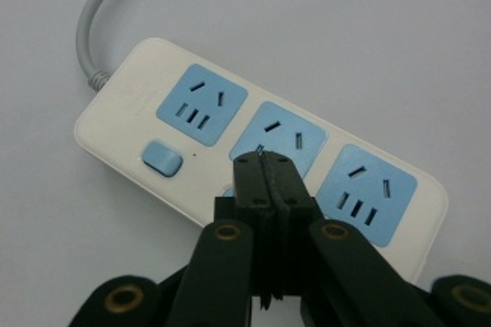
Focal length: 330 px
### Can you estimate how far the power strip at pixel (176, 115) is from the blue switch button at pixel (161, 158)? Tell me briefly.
Best guess: 2 centimeters.

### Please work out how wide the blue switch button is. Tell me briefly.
Probably around 1 centimeter.

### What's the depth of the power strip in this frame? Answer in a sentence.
I'd say 16 centimeters.

